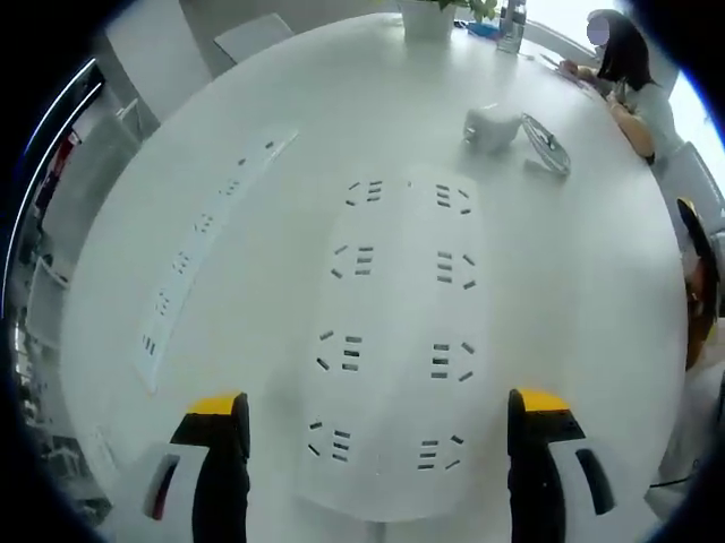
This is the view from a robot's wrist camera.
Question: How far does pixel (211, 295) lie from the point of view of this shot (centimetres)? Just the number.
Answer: 14.1

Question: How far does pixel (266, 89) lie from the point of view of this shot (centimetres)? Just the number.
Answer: 22.9

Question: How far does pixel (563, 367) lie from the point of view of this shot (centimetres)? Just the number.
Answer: 12.4

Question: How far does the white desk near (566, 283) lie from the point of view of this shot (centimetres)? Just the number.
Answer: 14.2

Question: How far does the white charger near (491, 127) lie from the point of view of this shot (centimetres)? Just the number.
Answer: 15.4

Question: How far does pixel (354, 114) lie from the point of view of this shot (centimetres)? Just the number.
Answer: 19.4

